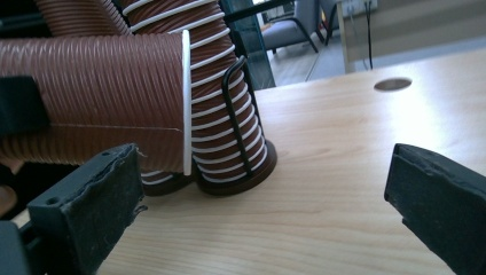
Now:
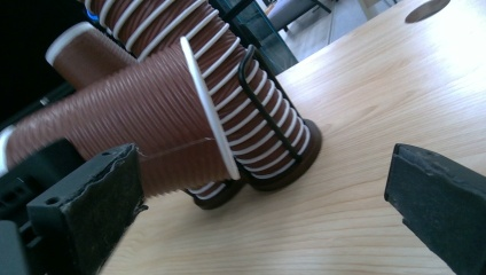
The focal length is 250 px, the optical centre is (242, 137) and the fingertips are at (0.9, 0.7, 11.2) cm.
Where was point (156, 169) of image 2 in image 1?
[116, 139]
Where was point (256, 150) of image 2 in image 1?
[214, 153]
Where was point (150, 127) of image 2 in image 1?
[126, 99]
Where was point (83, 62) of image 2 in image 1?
[69, 5]
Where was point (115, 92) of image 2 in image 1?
[102, 53]
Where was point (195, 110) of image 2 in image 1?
[174, 99]
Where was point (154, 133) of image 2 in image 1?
[127, 106]
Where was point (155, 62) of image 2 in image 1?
[152, 42]
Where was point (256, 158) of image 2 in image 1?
[211, 161]
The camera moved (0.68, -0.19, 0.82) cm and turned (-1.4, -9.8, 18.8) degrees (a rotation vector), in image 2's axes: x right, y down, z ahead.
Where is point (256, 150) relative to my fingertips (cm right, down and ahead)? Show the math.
Match in image 1: (214, 153)
Lens distortion: small
With the camera's turn undone = (214, 153) rotated by (1.4, 9.8, -18.8) degrees = (262, 148)
Disparity in x = 262 - 256 = 6 px, too small to triangulate
Depth ~ 25.3 cm
Right of the camera = (x - centre x) * depth / focal length = (256 - 242) * 25.3 / 250 = 1.4 cm
Down from the camera = (y - centre y) * depth / focal length = (150 - 137) * 25.3 / 250 = 1.3 cm
Offset = (right, down, depth) - fingertips = (1.4, 1.3, 25.3) - (0.9, 0.7, 11.2) = (0.5, 0.6, 14.1) cm
Would the fingertips close on that exact spot? no
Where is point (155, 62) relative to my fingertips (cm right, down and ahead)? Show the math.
Match in image 1: (152, 42)
Lens distortion: small
With the camera's turn undone = (152, 42) rotated by (1.4, 9.8, -18.8) degrees = (172, 66)
Disparity in x = 172 - 155 = 17 px
Pixels from centre = 172 - 242 = -70 px
Depth = (focal length * move right - pixels from centre * move ahead) / disparity = (250 * 0.68 - (-70) * 0.82) / 17 = (170 - (-57.4)) / 17 = 227.4 / 17 = 13.4 cm
Right of the camera = (x - centre x) * depth / focal length = (155 - 242) * 13.4 / 250 = -4.7 cm
Down from the camera = (y - centre y) * depth / focal length = (62 - 137) * 13.4 / 250 = -4.0 cm
Offset = (right, down, depth) - fingertips = (-4.7, -4.0, 13.4) - (0.9, 0.7, 11.2) = (-5.6, -4.7, 2.2) cm
Would the fingertips close on that exact spot? no
